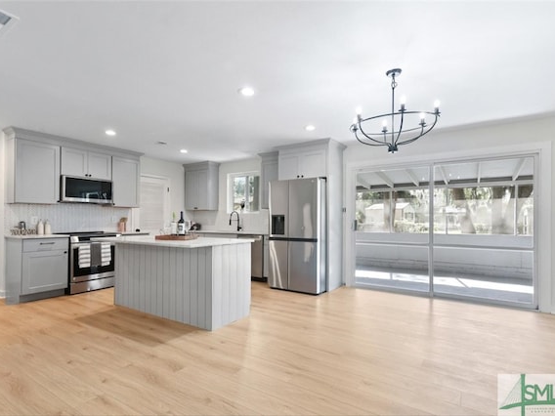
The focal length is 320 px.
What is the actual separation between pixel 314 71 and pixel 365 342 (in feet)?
8.17

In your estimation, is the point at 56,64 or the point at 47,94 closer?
the point at 56,64

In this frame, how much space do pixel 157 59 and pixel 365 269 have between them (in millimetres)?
5918

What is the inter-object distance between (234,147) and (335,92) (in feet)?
9.38

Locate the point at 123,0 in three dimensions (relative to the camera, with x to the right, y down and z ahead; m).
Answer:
(-0.89, -1.20, 1.85)

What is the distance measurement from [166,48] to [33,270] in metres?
3.88

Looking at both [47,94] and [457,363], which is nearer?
[457,363]

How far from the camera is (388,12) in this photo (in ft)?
6.24

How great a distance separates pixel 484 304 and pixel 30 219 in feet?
22.0

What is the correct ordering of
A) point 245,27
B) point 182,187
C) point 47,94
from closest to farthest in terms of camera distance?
point 245,27 < point 47,94 < point 182,187

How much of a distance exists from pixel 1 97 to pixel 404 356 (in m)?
4.66

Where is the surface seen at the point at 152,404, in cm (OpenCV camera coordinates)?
(-77, 121, 196)

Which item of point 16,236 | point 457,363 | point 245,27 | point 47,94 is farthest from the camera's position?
point 16,236

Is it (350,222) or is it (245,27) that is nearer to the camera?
(245,27)

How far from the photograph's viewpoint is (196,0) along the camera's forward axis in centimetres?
185

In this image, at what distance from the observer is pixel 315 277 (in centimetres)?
486

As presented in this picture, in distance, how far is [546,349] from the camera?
2.75m

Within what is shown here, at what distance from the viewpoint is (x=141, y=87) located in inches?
121

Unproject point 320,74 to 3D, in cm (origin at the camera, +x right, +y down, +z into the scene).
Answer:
(38, -116, 274)

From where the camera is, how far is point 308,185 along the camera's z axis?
16.4ft

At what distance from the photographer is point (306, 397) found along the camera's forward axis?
6.67 ft

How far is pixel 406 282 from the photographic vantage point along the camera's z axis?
5575 mm

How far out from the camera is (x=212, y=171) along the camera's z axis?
7.04 meters
